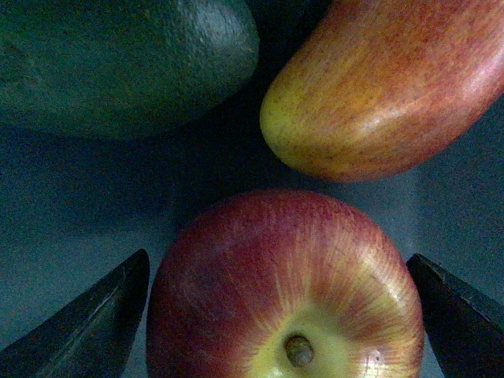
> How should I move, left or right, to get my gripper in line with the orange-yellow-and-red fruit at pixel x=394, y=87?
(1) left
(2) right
2
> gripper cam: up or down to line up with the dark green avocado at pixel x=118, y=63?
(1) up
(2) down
1
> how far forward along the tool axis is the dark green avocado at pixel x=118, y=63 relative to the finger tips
0.9 cm
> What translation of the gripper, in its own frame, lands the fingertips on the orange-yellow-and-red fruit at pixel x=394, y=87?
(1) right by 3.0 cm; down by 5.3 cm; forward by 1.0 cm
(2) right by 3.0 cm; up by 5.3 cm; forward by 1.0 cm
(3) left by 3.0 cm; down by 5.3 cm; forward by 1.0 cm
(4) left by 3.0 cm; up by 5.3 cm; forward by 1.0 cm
2
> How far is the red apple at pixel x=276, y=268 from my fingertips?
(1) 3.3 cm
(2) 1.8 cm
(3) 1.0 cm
1
